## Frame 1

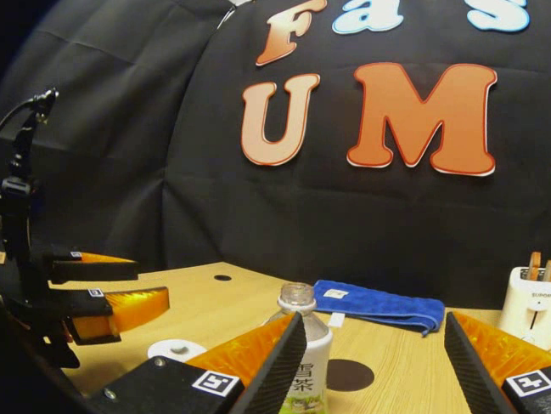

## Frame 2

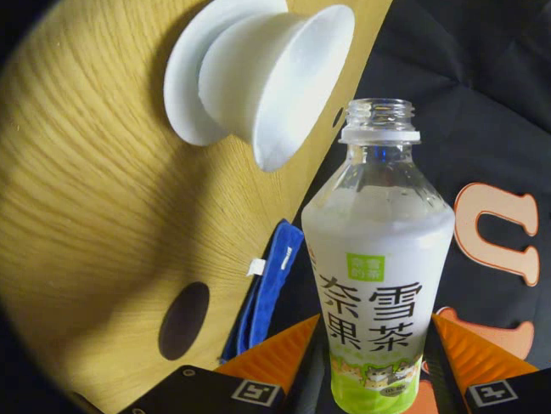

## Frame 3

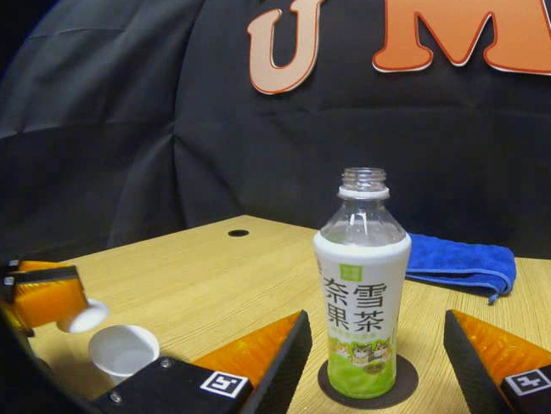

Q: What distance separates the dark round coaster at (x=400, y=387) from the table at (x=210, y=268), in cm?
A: about 40.3 centimetres
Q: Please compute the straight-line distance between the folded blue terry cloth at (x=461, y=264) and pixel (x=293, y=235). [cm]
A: about 38.9 centimetres
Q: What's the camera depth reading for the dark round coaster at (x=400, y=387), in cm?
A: about 17.8 centimetres
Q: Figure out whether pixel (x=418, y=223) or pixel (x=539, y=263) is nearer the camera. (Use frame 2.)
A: pixel (x=418, y=223)
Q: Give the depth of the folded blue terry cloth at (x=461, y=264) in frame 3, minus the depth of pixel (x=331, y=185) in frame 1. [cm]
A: -36.4 centimetres
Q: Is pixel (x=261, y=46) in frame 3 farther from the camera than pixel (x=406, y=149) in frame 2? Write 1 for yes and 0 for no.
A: 1
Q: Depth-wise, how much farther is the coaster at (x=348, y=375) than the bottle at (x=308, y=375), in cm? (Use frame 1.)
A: about 14.1 centimetres
